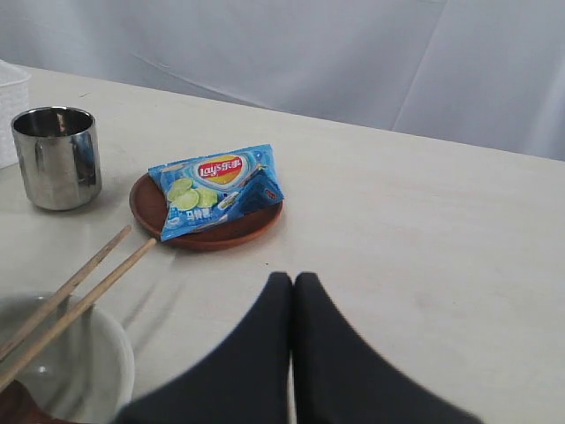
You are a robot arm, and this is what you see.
Q1. right or left: where does the blue chips bag seen at column 210, row 190 have to go to get to the cup?
A1. left

Q2. Would a person carrying the cup over to the red-brown plate seen at column 147, row 203 have to move it toward the right or the left side of the photo?
A2. right

